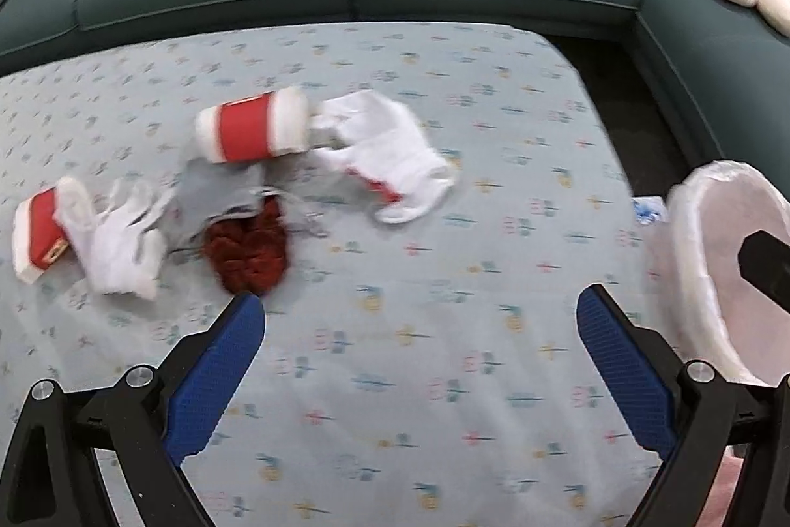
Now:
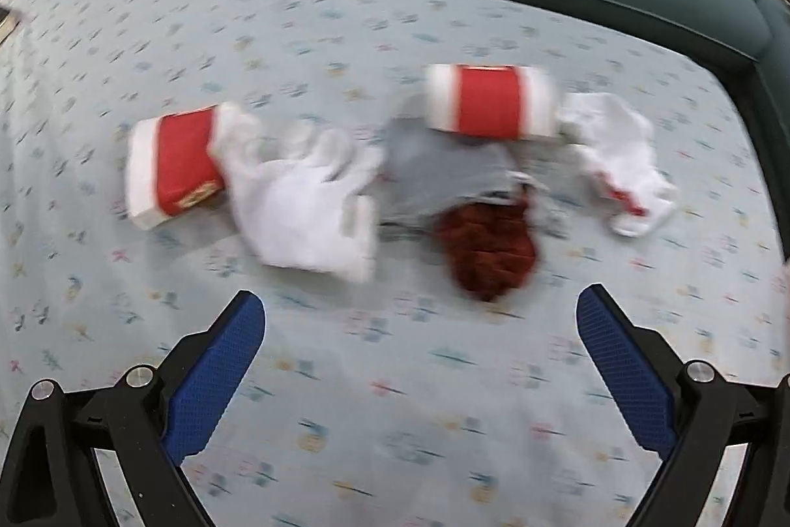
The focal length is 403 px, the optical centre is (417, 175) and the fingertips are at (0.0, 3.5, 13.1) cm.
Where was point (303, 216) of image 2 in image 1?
[111, 253]
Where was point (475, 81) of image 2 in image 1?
[231, 115]
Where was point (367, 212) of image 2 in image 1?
[154, 242]
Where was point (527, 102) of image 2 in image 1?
[272, 122]
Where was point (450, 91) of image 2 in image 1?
[212, 129]
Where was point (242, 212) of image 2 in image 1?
[82, 258]
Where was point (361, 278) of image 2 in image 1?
[152, 295]
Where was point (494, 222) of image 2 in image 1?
[243, 233]
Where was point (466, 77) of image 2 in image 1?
[223, 114]
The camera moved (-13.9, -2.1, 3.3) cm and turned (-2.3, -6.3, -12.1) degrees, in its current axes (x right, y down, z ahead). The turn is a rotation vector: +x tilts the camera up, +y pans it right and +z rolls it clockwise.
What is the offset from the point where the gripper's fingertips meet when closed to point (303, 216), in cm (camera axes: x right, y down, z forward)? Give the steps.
In image 1: (111, 253)
Lens distortion: too large to triangulate
Estimated depth ≈ 21.7 cm
Right of the camera ≈ -6.3 cm
Down from the camera ≈ 2.3 cm
Offset = (right, down, depth) - fingertips = (-6.3, 2.3, 21.7) - (0.0, 3.5, 13.1) = (-6.3, -1.2, 8.6) cm
Between the fingers? no
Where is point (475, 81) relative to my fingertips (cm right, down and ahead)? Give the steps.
In image 1: (231, 115)
Lens distortion: too large to triangulate
Estimated depth ≈ 26.8 cm
Right of the camera ≈ 4.0 cm
Down from the camera ≈ -6.4 cm
Offset = (right, down, depth) - fingertips = (4.0, -6.4, 26.8) - (0.0, 3.5, 13.1) = (4.0, -9.9, 13.7) cm
Between the fingers? no
